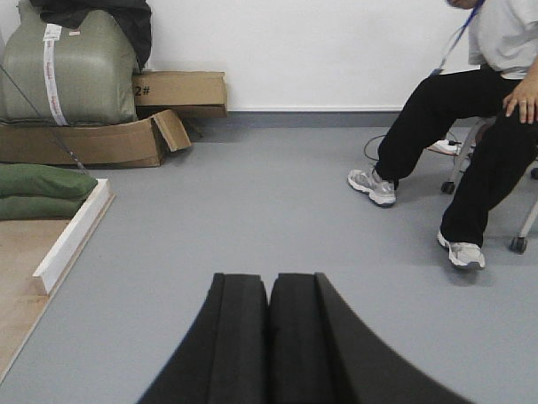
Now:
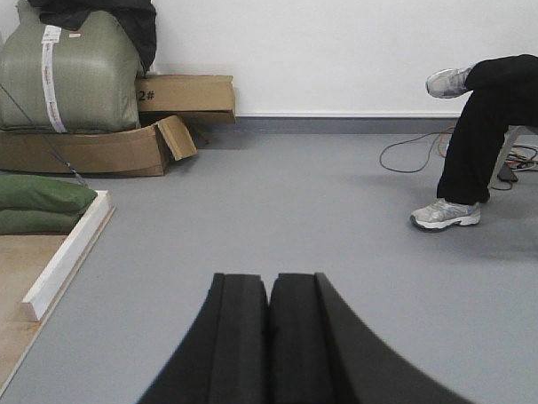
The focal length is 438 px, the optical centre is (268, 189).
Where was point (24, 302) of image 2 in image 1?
[34, 276]
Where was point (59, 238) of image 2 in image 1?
[62, 222]
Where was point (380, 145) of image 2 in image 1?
[364, 137]
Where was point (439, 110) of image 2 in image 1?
hidden
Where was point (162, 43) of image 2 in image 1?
[156, 42]
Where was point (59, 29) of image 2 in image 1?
[59, 27]
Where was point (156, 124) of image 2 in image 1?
[152, 117]
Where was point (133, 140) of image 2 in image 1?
[130, 132]
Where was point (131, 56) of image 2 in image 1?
[128, 53]
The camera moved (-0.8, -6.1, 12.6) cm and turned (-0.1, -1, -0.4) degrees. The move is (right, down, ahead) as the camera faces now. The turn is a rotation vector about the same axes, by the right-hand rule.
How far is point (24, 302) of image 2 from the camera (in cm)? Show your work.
In image 1: (34, 276)
Lens distortion: small
Without the rotation = (34, 276) rotated by (0.1, 1, 0.4) degrees = (43, 273)
Parallax in y = 273 - 302 = -29 px
Pixels from centre = 273 - 189 = 84 px
Depth = (focal length * move down - pixels from centre * move ahead) / parallax = (438 * (-6.1) - 84 * 12.6) / (-29) = (-2671.8 - 1058.4) / (-29) = -3730.2 / (-29) = 128.6 cm
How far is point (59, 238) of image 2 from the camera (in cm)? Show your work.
In image 1: (62, 222)
Lens distortion: small
Without the rotation = (62, 222) rotated by (0.1, 1, 0.4) degrees = (71, 220)
Parallax in y = 220 - 238 = -18 px
Pixels from centre = 220 - 189 = 31 px
Depth = (focal length * move down - pixels from centre * move ahead) / parallax = (438 * (-6.1) - 31 * 12.6) / (-18) = (-2671.8 - 390.6) / (-18) = -3062.4 / (-18) = 170.1 cm
